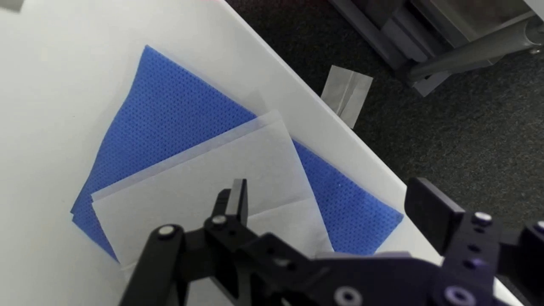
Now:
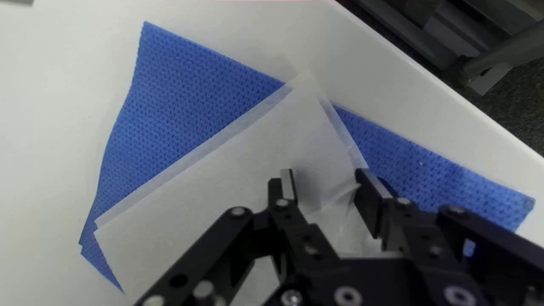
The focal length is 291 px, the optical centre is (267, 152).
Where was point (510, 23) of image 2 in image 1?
[455, 38]
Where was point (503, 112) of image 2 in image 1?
[439, 113]
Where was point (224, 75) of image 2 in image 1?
[209, 100]
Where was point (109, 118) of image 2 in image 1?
[106, 114]
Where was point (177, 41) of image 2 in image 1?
[172, 65]
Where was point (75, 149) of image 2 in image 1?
[71, 135]
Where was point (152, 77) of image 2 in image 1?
[148, 90]
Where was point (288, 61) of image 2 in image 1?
[259, 97]
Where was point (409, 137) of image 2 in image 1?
[335, 164]
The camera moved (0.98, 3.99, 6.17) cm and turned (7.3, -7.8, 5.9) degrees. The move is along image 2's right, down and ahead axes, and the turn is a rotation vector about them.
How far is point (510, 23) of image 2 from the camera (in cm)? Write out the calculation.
Same point in image 1: (455, 38)
Lens distortion: small
Without the rotation = (455, 38) rotated by (-7.3, 7.8, -5.9) degrees = (494, 48)
Disparity in y = 48 - 23 = 25 px
Pixels from centre = 48 - 152 = -104 px
Depth = (focal length × move down - pixels from centre × move ahead) / disparity = (291 × 3.99 - (-104) × 6.17) / 25 = (1161.09 - (-641.68)) / 25 = 1802.77 / 25 = 72.1 cm
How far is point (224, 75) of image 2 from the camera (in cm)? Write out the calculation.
Same point in image 1: (209, 100)
Lens distortion: small
Without the rotation = (209, 100) rotated by (-7.3, 7.8, -5.9) degrees = (247, 142)
Disparity in y = 142 - 75 = 67 px
Pixels from centre = 142 - 152 = -10 px
Depth = (focal length × move down - pixels from centre × move ahead) / disparity = (291 × 3.99 - (-10) × 6.17) / 67 = (1161.09 - (-61.7)) / 67 = 1222.79 / 67 = 18.3 cm
